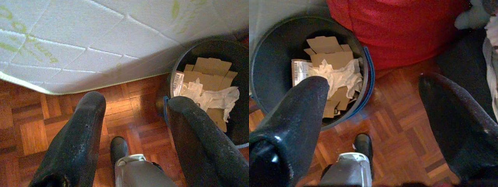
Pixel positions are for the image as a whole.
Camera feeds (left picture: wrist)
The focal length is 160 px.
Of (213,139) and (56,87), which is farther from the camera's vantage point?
(56,87)

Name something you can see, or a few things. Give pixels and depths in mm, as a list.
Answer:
- parquet floor (34, 128): 648 mm

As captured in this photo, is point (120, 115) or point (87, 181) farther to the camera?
point (120, 115)

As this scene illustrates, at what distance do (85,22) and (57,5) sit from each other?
0.049m

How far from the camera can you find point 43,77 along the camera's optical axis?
0.422m

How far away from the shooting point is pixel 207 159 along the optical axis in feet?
0.200

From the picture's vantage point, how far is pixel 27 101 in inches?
26.19

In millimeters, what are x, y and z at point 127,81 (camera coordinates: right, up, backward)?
(13, 59, -670)

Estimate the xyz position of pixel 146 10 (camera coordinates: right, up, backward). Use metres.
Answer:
(0.034, 0.134, -0.248)

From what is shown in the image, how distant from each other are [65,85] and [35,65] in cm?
19.5

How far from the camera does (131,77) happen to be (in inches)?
24.43

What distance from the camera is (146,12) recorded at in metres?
0.253

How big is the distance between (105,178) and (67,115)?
0.958 ft

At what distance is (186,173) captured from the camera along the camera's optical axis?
0.077 m

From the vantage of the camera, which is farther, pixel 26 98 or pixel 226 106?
pixel 26 98

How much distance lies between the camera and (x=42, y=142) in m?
0.632

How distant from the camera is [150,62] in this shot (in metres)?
0.489

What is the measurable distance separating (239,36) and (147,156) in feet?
1.696
